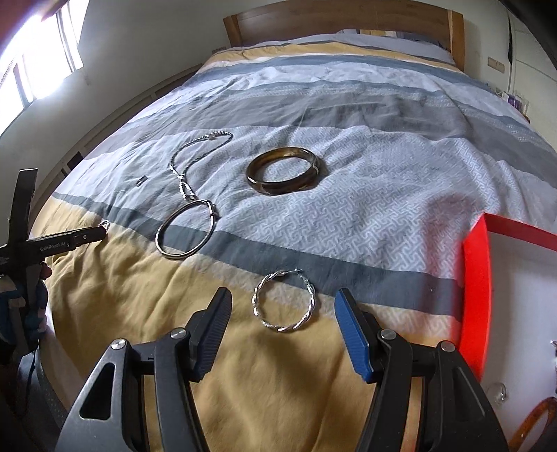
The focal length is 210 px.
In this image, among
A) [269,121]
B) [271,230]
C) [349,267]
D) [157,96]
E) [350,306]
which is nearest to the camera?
[350,306]

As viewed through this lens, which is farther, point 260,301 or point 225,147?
point 225,147

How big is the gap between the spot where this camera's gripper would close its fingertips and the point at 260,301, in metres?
0.02

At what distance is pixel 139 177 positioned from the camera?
267mm

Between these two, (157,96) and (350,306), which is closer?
(350,306)

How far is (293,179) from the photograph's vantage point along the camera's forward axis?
7.41 inches

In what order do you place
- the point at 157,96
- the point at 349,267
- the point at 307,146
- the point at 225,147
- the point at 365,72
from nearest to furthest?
the point at 349,267, the point at 307,146, the point at 225,147, the point at 365,72, the point at 157,96

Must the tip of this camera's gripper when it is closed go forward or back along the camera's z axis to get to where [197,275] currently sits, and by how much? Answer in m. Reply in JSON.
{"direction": "forward", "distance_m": 0.021}

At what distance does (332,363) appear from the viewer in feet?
0.33

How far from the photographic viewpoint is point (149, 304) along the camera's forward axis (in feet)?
0.47

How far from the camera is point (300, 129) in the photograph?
9.77 inches

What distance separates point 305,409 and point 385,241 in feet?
0.37

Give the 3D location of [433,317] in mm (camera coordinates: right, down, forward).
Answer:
(87, 47, 96)

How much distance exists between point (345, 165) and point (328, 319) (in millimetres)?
142

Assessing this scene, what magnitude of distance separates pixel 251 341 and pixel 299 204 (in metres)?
0.11

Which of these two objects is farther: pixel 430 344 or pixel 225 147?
pixel 225 147

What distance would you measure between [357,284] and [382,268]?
0.064ft

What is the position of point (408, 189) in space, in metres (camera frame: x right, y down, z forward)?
(0.103, -0.040, 0.154)

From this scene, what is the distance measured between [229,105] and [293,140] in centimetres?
24.8

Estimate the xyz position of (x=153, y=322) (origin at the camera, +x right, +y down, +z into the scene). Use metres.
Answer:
(-0.100, 0.065, 0.133)

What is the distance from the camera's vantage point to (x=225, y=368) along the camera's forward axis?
0.357 feet

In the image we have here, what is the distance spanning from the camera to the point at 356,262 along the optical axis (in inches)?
5.13

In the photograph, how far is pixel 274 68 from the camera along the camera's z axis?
59.6 centimetres

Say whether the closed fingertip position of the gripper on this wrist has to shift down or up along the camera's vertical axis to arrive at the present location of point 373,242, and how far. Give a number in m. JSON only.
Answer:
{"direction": "up", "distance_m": 0.033}

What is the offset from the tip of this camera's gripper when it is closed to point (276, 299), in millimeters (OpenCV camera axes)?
(-5, 3, 1)

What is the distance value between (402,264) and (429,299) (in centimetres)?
2.8

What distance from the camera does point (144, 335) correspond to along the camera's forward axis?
12.7cm
